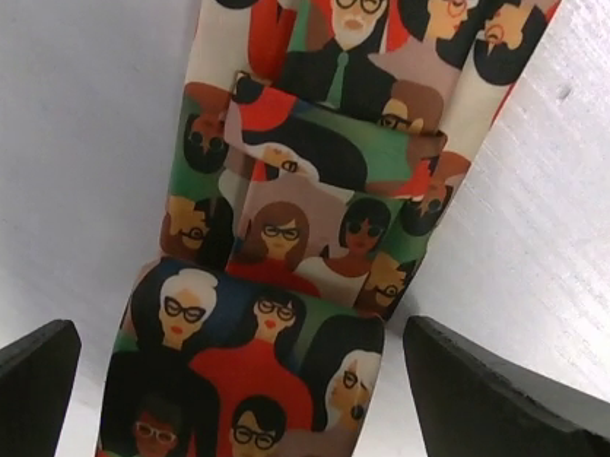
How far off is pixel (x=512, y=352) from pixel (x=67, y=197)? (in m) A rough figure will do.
Roughly 0.13 metres.
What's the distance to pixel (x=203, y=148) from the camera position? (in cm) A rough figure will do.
Roughly 13 centimetres from the viewpoint.
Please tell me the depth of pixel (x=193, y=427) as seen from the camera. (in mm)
Its depth is about 119 millimetres.
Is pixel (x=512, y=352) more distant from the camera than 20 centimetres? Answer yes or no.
no
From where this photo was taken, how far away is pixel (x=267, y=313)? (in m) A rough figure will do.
Maybe 0.12 metres.
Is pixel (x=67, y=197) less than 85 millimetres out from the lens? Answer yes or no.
no
